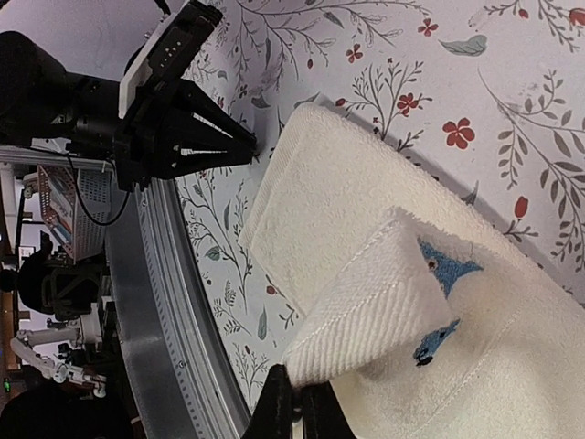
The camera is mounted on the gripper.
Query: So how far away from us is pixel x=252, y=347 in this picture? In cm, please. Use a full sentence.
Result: From where the picture was taken, pixel x=252, y=347 is about 25.7 cm away.
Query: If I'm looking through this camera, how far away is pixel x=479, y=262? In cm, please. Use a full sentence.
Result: Pixel x=479, y=262 sits 11.2 cm from the camera.
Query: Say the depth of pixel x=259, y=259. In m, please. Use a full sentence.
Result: Measured from the camera, pixel x=259, y=259 is 0.234 m away.
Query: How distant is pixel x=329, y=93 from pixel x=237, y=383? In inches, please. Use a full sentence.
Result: In the real scene, pixel x=237, y=383 and pixel x=329, y=93 are separated by 11.8 in, point to point.
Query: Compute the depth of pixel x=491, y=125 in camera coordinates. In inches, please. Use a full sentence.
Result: Looking through the camera, pixel x=491, y=125 is about 4.9 in away.
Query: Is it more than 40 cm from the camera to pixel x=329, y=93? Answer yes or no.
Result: no
